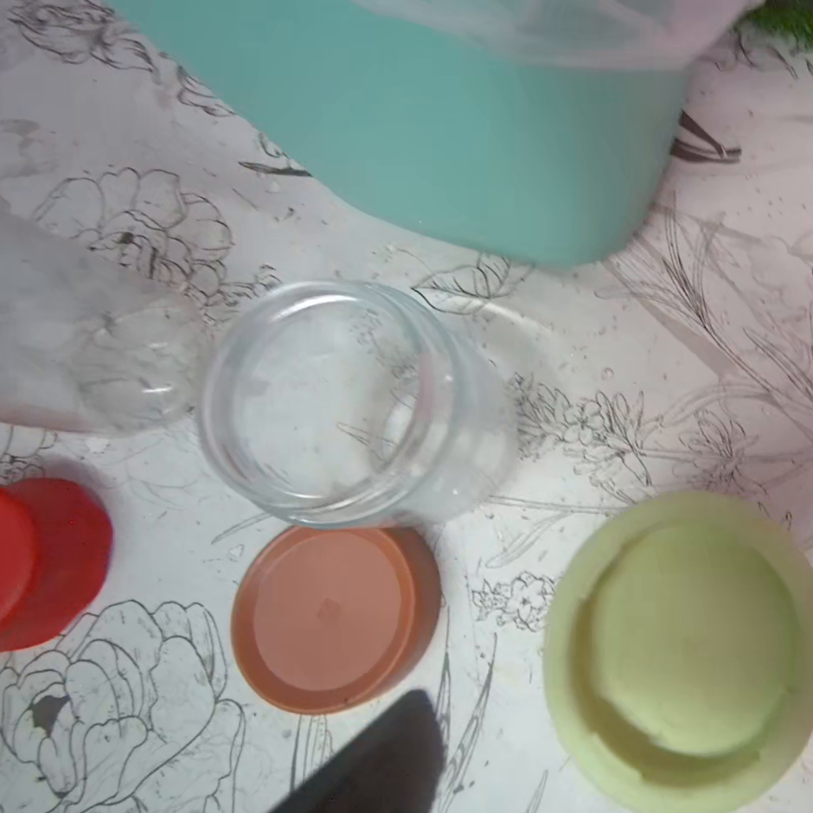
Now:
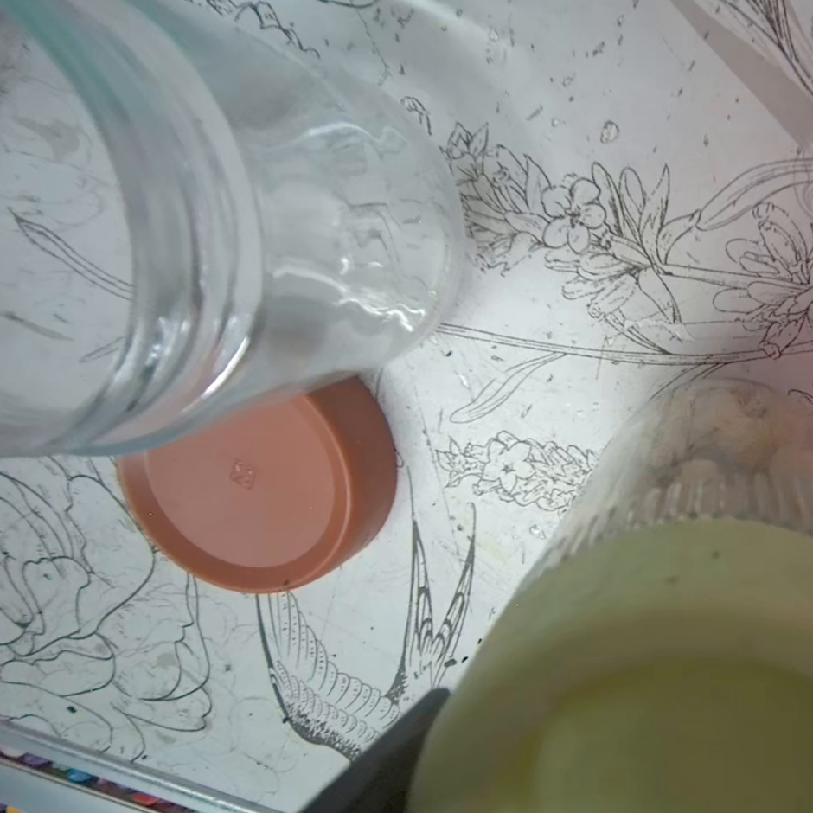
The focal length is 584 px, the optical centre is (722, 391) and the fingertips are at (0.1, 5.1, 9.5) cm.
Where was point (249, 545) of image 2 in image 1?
[318, 671]
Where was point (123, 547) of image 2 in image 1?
[189, 700]
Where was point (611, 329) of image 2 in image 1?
[605, 493]
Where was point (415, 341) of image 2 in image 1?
[471, 506]
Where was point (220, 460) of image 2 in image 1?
[312, 600]
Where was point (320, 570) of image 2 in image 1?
[370, 691]
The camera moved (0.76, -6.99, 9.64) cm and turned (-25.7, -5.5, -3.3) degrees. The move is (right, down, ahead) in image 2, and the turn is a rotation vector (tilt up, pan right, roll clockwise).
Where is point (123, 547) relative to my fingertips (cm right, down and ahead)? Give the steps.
Same point in image 1: (189, 700)
Lens distortion: small
Without the rotation = (189, 700) rotated by (25.7, 5.5, 3.3) degrees = (323, 379)
Disparity in x = 323 − 123 = 200 px
Pixels from centre = 323 − 722 = -399 px
Depth = (focal length × move right − pixels from centre × move ahead) / disparity = (584 × 0.76 − (-399) × 9.64) / 200 = (443.84 − (-3846.36)) / 200 = 4290.2 / 200 = 21.5 cm
Right of the camera ≈ -22.1 cm
Down from the camera ≈ 5.3 cm
Offset = (right, down, depth) − fingertips = (-22.1, 5.3, 21.5) − (0.1, 5.1, 9.5) = (-22.2, 0.2, 12.0) cm
Between the fingers? no
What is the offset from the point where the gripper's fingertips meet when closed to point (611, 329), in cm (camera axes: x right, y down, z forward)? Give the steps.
Same point in image 1: (605, 493)
Lens distortion: small, but non-square pixels can throw off triangulation
Estimated depth ≈ 19.7 cm
Right of the camera ≈ -3.8 cm
Down from the camera ≈ -1.9 cm
Offset = (right, down, depth) − fingertips = (-3.8, -1.9, 19.7) − (0.1, 5.1, 9.5) = (-3.9, -7.0, 10.2) cm
Between the fingers? no
